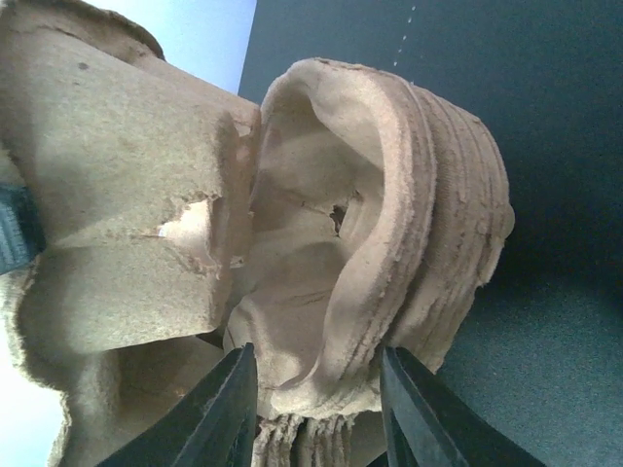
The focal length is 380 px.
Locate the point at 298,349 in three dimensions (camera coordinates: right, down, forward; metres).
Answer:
(-0.003, 0.038, 0.125)

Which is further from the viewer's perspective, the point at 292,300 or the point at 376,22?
the point at 376,22

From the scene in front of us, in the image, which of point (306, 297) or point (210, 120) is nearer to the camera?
point (210, 120)

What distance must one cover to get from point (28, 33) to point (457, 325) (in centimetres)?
11.0

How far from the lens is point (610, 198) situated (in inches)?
4.25

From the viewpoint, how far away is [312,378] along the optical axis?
0.10 meters

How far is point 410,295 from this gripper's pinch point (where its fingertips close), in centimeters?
3.0

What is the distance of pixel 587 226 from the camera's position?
0.368 ft

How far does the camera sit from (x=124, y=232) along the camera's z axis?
0.261 ft

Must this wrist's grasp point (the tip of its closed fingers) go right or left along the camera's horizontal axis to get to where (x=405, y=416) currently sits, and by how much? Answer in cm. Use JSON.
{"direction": "right", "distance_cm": 1.8}

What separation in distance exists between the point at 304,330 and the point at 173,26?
42.7 cm

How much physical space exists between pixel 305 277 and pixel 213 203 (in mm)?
72

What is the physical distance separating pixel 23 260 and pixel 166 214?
2.8cm

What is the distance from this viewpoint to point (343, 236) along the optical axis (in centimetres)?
16.2

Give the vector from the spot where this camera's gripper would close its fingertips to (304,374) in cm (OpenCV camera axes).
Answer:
(-0.4, 0.9, 2.0)

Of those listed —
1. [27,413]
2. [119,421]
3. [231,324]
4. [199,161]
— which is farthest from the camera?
[27,413]

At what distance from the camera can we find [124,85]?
7.4cm

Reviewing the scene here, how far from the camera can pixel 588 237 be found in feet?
0.37

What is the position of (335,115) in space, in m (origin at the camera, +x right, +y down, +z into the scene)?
(0.008, -0.034, 0.107)

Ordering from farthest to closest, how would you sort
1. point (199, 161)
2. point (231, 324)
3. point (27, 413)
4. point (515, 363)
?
1. point (27, 413)
2. point (231, 324)
3. point (515, 363)
4. point (199, 161)

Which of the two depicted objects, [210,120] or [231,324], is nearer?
[210,120]

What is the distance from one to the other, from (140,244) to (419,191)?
0.06 m

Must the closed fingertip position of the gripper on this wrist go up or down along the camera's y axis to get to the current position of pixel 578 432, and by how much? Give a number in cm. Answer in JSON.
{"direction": "down", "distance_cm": 2.4}

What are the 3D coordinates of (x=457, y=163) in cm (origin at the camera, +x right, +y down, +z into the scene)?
(3.2, -1.5, 8.1)

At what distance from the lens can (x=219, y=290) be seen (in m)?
0.10

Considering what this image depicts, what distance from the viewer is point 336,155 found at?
151 millimetres
